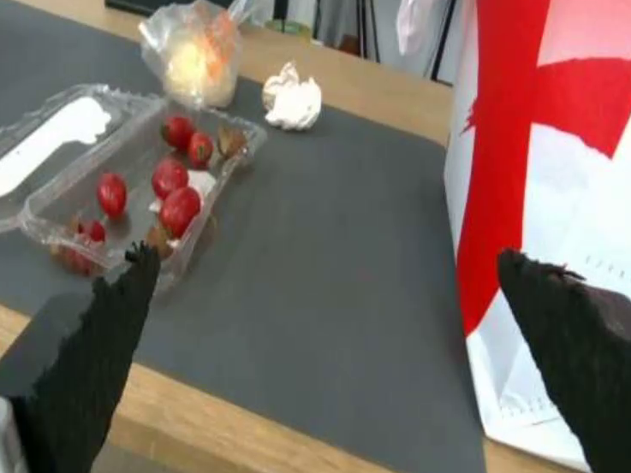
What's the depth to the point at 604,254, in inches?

7.8in

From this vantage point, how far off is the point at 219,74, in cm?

45.5cm

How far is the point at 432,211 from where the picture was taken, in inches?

16.8in

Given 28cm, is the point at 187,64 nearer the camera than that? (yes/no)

no

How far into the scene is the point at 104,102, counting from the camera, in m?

0.388m

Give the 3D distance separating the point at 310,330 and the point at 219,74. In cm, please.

27.3cm

